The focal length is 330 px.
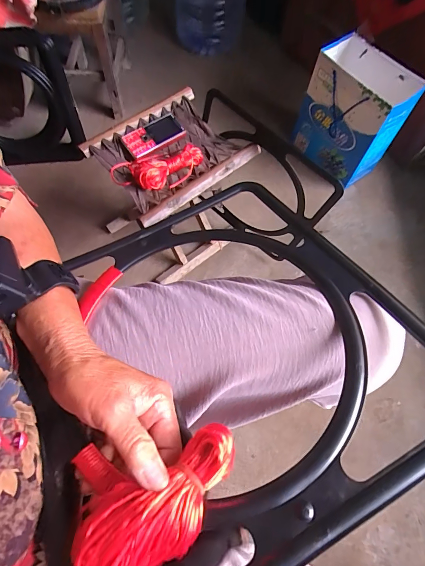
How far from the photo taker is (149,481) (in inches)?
8.50

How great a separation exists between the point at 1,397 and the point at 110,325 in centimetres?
11.3

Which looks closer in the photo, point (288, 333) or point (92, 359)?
point (92, 359)

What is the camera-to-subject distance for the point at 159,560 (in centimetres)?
21.0

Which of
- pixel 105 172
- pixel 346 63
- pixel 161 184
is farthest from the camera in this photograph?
pixel 105 172

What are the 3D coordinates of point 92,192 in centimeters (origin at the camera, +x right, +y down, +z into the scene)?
(-37.6, -28.2, 100.0)

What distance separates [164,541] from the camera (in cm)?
20.7

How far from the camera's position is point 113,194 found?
0.987 m

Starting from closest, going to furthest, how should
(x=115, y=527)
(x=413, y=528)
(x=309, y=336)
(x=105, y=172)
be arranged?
(x=115, y=527) < (x=309, y=336) < (x=413, y=528) < (x=105, y=172)

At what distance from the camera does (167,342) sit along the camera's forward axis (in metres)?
0.309

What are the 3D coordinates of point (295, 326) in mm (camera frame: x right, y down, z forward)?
(72, 38, 297)

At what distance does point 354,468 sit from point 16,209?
0.795m

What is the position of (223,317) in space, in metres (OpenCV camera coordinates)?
(0.009, 0.032, 0.307)

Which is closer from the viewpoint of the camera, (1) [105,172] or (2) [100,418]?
(2) [100,418]

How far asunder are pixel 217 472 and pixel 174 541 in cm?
4.6

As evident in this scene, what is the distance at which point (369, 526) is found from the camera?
68.8 cm

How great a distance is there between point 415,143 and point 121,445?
42.50 inches

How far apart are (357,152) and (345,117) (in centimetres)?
9.6

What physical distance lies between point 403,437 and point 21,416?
0.795 metres

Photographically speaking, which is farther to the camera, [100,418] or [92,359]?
[92,359]

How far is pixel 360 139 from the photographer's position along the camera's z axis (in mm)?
861

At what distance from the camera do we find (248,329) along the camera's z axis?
0.299 meters

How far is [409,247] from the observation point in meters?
0.960
